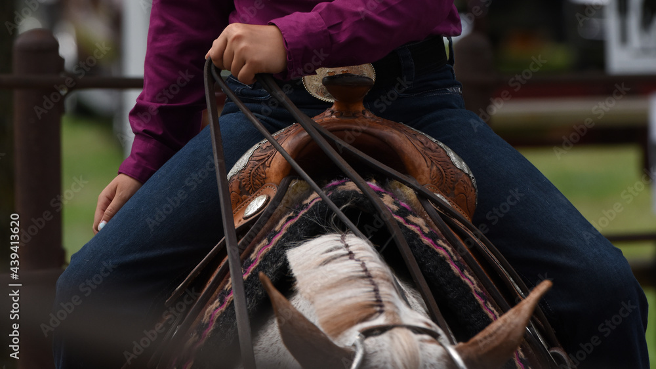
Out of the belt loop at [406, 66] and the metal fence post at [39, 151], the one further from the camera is the metal fence post.
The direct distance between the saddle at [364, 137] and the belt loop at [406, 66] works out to 0.2m.
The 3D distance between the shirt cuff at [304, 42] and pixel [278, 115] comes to 0.3m.
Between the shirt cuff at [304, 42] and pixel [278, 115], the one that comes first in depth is the shirt cuff at [304, 42].
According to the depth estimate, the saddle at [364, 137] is 1.3m from the camera.
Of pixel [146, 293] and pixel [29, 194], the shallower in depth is pixel [146, 293].
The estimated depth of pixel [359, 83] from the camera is 1.2m.
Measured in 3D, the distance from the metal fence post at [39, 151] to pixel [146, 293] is 0.9m.
